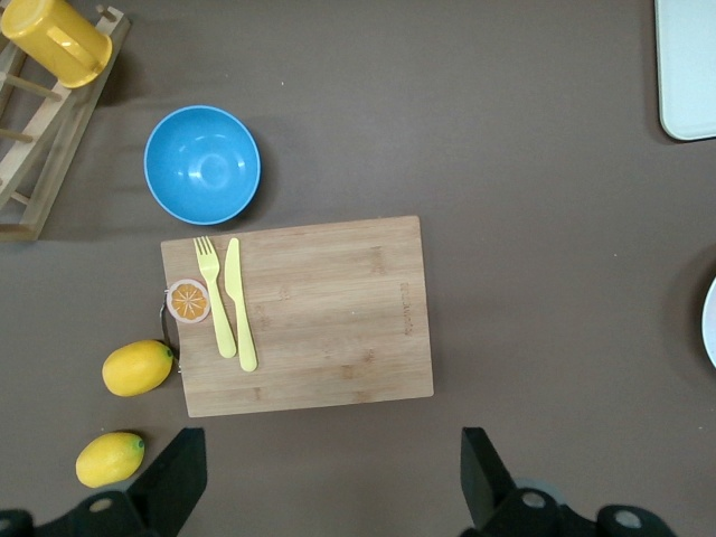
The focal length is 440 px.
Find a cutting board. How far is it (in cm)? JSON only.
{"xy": [326, 324], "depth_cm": 56.2}
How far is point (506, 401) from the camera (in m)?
0.584
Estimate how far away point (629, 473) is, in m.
0.595
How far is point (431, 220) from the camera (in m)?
0.557
